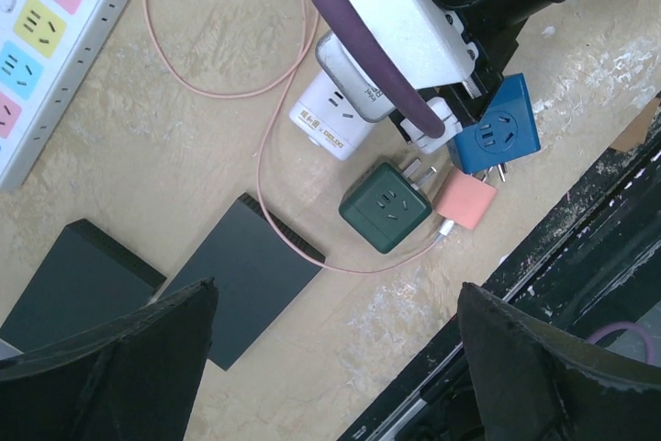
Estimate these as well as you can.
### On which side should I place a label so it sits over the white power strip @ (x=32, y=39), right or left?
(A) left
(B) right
(A)

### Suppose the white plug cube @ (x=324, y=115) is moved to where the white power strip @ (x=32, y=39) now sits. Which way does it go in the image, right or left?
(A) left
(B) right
(A)

